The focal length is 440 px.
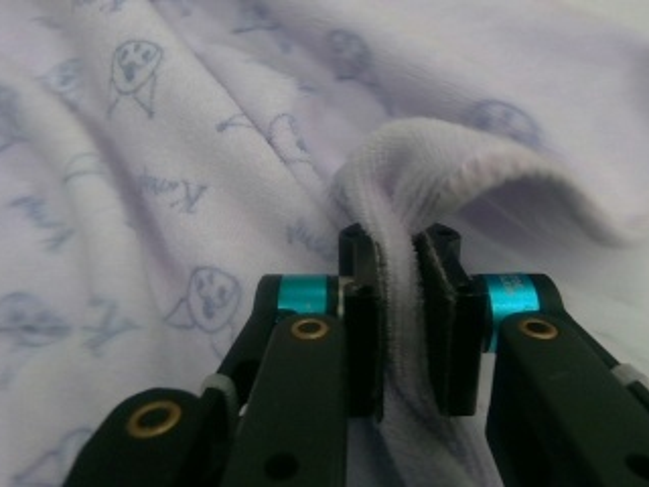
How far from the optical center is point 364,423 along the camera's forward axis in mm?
83

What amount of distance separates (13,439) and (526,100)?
16.2cm

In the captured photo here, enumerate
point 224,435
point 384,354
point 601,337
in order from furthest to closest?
point 601,337
point 384,354
point 224,435

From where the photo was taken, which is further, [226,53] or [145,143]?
[226,53]

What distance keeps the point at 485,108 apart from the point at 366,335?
74 millimetres

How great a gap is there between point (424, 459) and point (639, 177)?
0.334ft

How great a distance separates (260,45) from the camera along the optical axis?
15.2 cm

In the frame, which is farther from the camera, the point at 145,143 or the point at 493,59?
the point at 493,59

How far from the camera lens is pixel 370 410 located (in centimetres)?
7.9

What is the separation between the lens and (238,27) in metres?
0.166

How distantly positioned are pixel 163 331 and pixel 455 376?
0.062 meters

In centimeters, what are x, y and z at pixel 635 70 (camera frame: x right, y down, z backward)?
(10.3, -5.7, -13.9)

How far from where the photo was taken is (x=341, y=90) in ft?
0.434

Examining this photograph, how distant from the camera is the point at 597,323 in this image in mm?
104

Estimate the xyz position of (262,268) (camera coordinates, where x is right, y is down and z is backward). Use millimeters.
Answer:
(-13, 6, -99)

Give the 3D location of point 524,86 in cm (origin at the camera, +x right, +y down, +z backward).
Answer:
(6.6, -5.2, -14.2)

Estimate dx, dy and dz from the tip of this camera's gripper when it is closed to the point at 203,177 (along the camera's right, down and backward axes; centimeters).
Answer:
(-4.6, -2.3, -0.1)

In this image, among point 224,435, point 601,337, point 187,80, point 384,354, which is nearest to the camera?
point 224,435

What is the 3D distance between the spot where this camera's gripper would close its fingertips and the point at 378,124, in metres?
0.041

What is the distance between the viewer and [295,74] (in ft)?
0.458

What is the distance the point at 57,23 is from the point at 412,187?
164 mm

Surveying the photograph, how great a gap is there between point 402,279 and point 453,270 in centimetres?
1.2

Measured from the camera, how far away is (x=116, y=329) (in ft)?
0.319

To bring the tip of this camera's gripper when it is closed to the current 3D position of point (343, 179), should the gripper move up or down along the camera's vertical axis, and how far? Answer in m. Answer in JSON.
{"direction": "up", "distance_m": 0.021}

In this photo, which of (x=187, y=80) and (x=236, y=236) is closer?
(x=236, y=236)

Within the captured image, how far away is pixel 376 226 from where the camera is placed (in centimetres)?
9.3

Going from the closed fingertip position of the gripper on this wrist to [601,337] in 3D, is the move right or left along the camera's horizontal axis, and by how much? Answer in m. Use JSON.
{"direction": "right", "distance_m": 0.052}
